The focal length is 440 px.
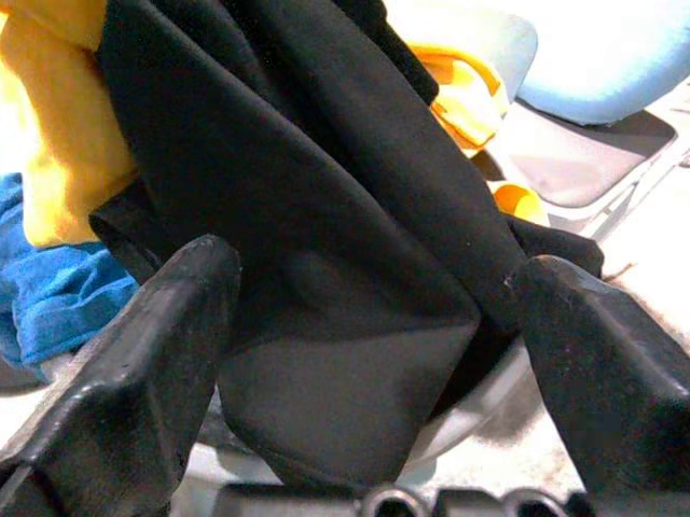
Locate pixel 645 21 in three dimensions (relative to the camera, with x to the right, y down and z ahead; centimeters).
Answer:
(40.3, -32.0, 57.5)

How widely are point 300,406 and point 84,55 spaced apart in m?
0.16

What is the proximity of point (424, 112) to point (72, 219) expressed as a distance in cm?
16.8

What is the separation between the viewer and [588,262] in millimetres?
183

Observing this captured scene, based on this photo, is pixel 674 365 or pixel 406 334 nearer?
pixel 674 365

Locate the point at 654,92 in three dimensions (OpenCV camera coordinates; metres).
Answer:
(0.440, -0.237, 0.608)

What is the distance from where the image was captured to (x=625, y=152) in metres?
0.65

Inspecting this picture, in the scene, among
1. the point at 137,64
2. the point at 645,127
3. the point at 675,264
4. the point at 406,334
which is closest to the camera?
the point at 137,64

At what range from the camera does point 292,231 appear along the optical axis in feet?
0.56

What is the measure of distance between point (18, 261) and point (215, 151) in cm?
15.5

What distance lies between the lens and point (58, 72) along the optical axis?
16.8 centimetres

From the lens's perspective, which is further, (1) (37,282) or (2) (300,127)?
(1) (37,282)

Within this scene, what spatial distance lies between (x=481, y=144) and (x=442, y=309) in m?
0.17

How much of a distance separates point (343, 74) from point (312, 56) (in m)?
0.01

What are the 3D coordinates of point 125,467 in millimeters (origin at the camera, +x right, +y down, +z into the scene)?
(-31, 29, 61)

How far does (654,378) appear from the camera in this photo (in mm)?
61

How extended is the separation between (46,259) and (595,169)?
2.172 feet

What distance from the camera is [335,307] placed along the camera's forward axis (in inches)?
7.03

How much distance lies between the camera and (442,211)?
0.549 ft

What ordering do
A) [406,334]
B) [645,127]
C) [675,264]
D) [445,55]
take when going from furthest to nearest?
1. [675,264]
2. [645,127]
3. [445,55]
4. [406,334]

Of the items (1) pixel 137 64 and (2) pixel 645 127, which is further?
(2) pixel 645 127

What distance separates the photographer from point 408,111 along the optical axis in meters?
0.18

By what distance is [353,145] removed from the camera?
163 mm
